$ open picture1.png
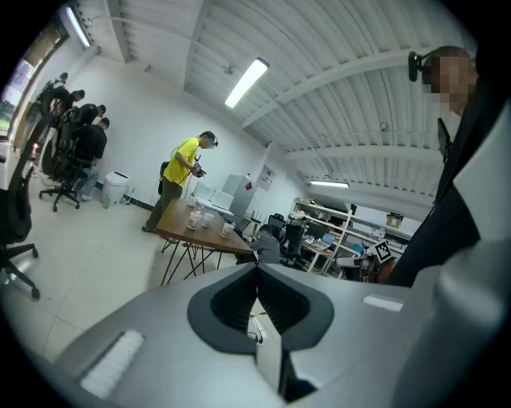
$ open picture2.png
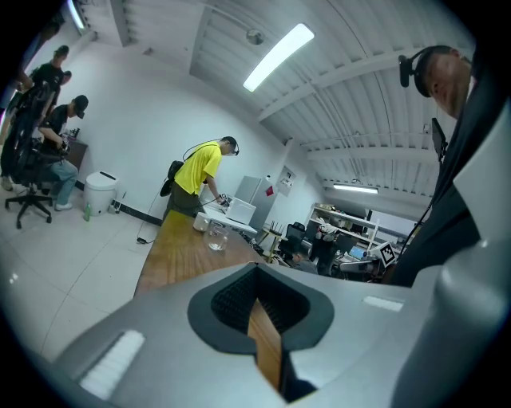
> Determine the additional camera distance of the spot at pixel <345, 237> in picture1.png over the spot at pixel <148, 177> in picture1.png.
0.88 m
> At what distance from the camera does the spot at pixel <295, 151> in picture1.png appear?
3.19 m
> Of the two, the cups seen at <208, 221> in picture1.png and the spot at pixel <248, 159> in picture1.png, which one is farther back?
the spot at pixel <248, 159> in picture1.png
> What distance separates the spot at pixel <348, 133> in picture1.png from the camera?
1.69 m
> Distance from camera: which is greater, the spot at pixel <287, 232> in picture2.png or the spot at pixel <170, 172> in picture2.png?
the spot at pixel <287, 232> in picture2.png
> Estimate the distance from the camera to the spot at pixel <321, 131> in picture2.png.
2.03 m
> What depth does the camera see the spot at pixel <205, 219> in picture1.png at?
0.83 m
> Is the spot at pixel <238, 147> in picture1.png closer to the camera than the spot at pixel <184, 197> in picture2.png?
no
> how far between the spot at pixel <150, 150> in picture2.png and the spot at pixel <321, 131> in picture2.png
3.12 m
